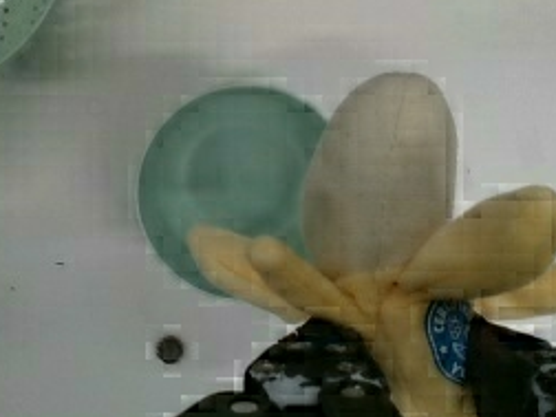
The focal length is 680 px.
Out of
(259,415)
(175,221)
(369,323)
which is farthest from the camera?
(175,221)

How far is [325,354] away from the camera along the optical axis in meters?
0.131

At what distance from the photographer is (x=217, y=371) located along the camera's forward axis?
429mm

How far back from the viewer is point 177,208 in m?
0.433

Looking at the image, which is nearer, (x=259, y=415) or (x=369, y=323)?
(x=259, y=415)

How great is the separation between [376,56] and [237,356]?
0.216 m

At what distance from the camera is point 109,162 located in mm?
453

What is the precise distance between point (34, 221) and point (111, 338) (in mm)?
94

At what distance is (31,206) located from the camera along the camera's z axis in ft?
1.484

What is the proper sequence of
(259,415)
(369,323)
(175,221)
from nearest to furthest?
(259,415) → (369,323) → (175,221)

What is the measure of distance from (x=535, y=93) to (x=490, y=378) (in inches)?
13.17

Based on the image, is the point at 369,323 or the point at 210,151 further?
the point at 210,151

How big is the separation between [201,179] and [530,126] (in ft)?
0.704

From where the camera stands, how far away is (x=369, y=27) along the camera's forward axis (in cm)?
45.5

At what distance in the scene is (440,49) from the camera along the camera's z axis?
1.479ft

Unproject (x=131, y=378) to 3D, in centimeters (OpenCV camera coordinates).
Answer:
(-9.4, 10.8, 43.3)

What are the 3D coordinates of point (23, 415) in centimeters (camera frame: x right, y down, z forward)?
(-16.3, 13.3, 43.5)

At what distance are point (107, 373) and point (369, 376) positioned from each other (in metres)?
0.345

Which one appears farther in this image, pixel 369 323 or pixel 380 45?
pixel 380 45

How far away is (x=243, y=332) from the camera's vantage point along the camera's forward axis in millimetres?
430

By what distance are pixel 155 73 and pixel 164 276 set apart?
137 millimetres

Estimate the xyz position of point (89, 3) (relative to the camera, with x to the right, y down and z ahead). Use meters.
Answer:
(-0.129, -0.140, 0.466)

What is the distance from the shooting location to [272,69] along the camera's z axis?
1.491 feet
